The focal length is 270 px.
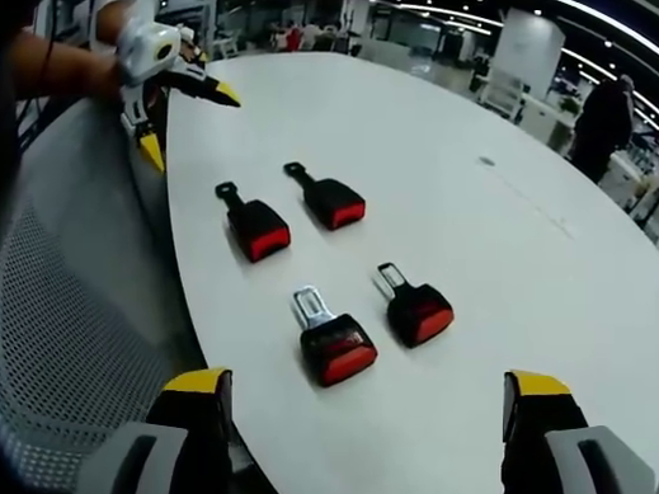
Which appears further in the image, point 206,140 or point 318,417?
point 206,140

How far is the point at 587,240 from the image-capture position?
0.390 meters

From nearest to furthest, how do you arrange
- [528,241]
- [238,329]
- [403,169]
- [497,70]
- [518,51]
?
[238,329], [528,241], [403,169], [497,70], [518,51]

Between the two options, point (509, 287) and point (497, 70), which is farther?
point (497, 70)

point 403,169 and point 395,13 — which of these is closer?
point 403,169

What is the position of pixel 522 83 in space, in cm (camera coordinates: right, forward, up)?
(190.1, 182.1, 167.5)

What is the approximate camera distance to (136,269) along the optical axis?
247 mm

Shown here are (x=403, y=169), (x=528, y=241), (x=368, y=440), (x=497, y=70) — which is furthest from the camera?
(x=497, y=70)

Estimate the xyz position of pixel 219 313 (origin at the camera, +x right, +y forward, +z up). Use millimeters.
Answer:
(-107, 239, -63)

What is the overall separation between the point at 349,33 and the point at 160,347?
5.517m

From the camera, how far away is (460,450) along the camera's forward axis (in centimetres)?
16.4

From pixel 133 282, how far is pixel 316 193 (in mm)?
240

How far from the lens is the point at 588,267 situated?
0.334 metres

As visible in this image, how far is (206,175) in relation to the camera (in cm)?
38.6

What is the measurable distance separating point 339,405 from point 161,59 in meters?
0.451

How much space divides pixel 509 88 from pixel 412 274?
292.1 centimetres

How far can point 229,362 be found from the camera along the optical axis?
0.208 m

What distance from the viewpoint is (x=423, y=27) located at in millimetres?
3649

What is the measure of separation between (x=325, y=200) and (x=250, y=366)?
7.88 inches

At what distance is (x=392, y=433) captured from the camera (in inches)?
7.02

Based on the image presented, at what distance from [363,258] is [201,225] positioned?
20.5 cm

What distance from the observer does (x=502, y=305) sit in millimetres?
269

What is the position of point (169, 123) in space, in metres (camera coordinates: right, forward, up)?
(-0.408, 0.537, 0.301)
